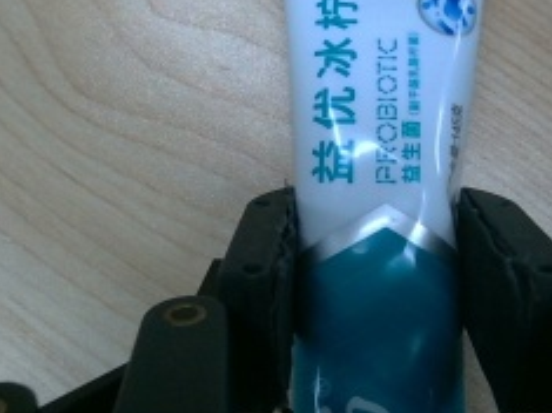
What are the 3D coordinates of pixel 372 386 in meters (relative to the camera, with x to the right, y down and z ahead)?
(0.015, 0.028, 0.079)

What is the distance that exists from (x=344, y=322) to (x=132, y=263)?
0.057m

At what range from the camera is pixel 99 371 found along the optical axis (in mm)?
118

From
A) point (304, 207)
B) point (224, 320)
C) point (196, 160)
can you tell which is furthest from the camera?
point (196, 160)

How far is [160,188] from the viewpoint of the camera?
4.63 inches

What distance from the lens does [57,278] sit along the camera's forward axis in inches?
4.72

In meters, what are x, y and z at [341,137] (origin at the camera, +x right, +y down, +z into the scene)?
(0.011, -0.012, 0.084)

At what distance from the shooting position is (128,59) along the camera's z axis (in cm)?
11.9

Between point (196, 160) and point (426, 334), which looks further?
point (196, 160)

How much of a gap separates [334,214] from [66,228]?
0.066 m

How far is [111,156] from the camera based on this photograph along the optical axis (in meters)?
0.119

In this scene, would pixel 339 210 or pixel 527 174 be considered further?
pixel 527 174

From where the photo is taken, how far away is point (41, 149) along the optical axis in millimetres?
121

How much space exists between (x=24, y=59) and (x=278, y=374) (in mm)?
95

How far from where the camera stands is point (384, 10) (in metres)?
0.085

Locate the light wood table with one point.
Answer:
(15, 92)

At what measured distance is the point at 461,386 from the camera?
8.2cm

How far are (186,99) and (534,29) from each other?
80mm
